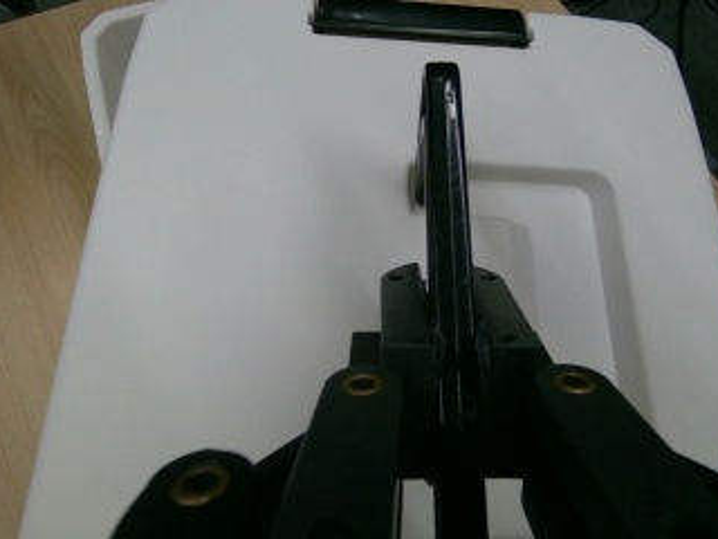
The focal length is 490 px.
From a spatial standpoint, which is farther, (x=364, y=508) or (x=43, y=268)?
(x=43, y=268)

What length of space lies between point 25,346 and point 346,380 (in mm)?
347

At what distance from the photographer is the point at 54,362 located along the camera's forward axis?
1.100 ft

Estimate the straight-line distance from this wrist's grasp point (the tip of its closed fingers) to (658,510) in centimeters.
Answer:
6.9

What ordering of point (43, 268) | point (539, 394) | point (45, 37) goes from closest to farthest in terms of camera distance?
point (539, 394) < point (43, 268) < point (45, 37)

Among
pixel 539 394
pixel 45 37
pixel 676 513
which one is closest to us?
pixel 676 513

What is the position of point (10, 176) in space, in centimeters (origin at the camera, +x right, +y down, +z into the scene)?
(-26.1, -7.0, 38.5)

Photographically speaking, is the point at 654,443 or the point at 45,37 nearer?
the point at 654,443

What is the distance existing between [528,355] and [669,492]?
2.8cm

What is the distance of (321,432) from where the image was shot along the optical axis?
0.061 metres

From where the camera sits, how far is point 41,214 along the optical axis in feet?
1.226

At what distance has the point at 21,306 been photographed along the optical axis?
0.349 m

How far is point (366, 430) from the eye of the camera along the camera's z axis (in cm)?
6.1

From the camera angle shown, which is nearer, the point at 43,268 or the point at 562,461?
the point at 562,461

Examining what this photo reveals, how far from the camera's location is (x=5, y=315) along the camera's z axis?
13.67 inches

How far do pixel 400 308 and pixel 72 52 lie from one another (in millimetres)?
460

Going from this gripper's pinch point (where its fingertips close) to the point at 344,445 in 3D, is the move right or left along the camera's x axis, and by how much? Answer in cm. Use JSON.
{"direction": "left", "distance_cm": 1.9}

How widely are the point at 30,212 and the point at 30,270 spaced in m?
0.047

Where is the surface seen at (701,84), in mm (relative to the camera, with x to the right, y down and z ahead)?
(985, -534, 1322)

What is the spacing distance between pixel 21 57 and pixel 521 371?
0.502 m

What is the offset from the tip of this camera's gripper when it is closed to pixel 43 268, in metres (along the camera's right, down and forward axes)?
(-0.238, -0.007, 0.247)

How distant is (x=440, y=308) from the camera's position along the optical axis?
0.290 feet

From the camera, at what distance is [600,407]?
6.2cm

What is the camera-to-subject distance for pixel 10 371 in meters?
0.334

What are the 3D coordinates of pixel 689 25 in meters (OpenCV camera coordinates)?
(1.009, -0.744, 1.401)

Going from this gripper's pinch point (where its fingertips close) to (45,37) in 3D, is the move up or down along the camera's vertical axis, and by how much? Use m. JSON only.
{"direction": "up", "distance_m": 0.204}
